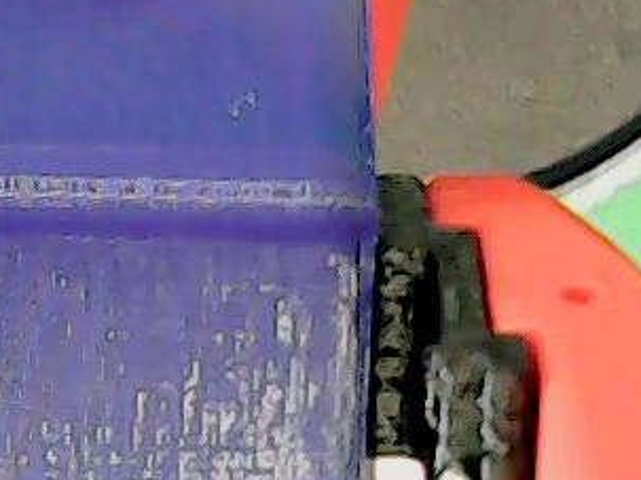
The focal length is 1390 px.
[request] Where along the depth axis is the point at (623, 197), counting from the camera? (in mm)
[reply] It's 71 mm away.
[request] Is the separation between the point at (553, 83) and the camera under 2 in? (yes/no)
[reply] no
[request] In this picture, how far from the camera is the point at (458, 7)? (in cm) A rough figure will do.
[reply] Close to 7 cm.
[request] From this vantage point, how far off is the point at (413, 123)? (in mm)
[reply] Close to 74 mm.
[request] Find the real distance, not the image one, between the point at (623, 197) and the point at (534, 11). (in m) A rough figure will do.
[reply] About 0.01 m, straight-line.
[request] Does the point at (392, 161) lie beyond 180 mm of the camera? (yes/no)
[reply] no
